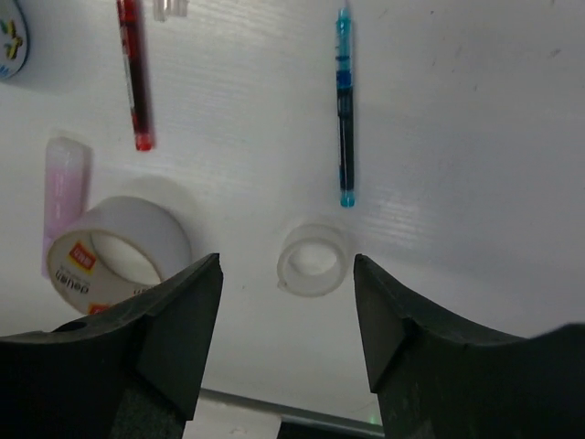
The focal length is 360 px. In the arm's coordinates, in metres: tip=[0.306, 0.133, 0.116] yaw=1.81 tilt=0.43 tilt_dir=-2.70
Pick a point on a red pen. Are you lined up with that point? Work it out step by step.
Red pen: pixel (129, 16)
Spot straight below the gripper: (306, 179)
Error right in the picture ~ -0.100 m
Error up in the picture ~ 0.097 m
Picture right, in the arm's axes = (cos(yaw), sin(yaw)) = (cos(1.81), sin(1.81)) = (-0.237, 0.972)
Picture up, in the arm's axes = (-sin(yaw), cos(yaw)) = (-0.972, -0.237)
Move = error right * picture right + error up * picture up = -0.100 * (-0.237, 0.972) + 0.097 * (-0.972, -0.237) = (-0.071, -0.120) m
New position = tip + move = (0.306, 0.133) + (-0.071, -0.120) = (0.235, 0.013) m
Distance to move = sqrt((-0.071)**2 + (-0.120)**2) = 0.139 m
Lined up (within 0.02 m)? 0.139 >= 0.02, so no
